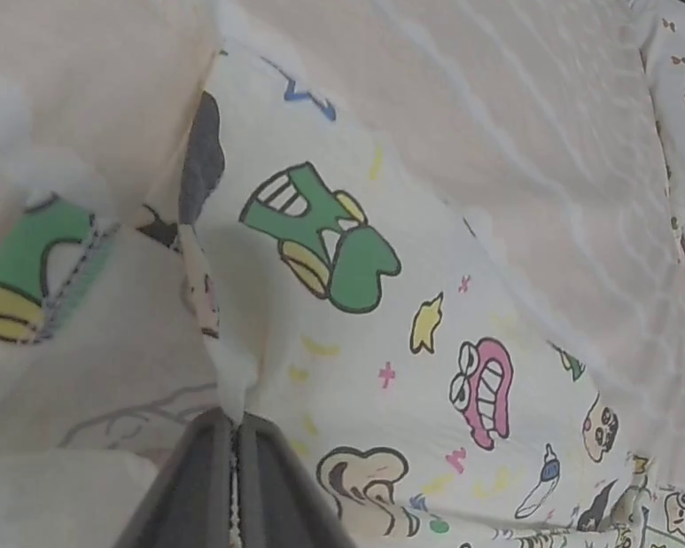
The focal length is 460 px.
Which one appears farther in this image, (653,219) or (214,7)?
(653,219)

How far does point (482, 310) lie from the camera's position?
0.19 meters

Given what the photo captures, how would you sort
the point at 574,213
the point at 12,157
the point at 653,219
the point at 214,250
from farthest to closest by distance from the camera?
the point at 653,219, the point at 574,213, the point at 214,250, the point at 12,157

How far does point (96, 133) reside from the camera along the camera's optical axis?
0.313 ft

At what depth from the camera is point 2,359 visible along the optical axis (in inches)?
2.99

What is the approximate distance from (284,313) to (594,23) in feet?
2.34

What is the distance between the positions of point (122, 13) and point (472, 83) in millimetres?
191

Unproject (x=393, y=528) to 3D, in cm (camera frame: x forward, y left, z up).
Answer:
(14.1, -1.8, -7.9)

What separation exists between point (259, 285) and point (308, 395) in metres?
0.03

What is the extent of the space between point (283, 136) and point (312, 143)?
11mm

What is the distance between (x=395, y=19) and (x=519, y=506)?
8.84 inches

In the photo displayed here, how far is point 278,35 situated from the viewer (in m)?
0.14

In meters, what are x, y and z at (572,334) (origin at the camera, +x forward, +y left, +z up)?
(0.270, -0.135, -0.039)

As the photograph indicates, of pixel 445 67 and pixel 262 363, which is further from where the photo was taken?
pixel 445 67

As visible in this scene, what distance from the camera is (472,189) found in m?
0.20

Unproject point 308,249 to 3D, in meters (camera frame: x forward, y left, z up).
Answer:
(0.130, 0.009, 0.007)

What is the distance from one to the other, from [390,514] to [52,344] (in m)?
0.11

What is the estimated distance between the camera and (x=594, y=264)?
332 millimetres

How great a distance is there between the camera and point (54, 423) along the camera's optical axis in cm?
8.1

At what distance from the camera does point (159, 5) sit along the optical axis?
110mm

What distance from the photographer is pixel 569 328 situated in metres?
0.27

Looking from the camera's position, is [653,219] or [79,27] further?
[653,219]

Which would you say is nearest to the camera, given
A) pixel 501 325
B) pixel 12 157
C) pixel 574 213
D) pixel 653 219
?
pixel 12 157
